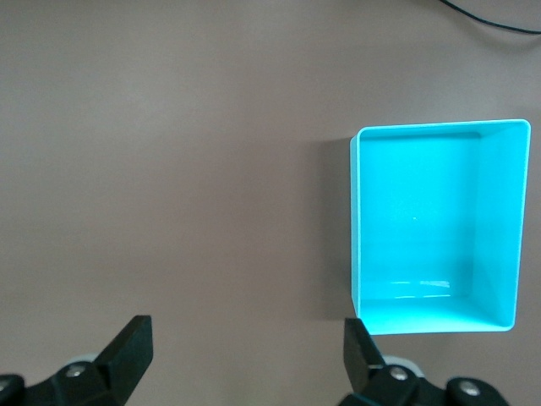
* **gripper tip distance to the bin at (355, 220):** 40.3 centimeters
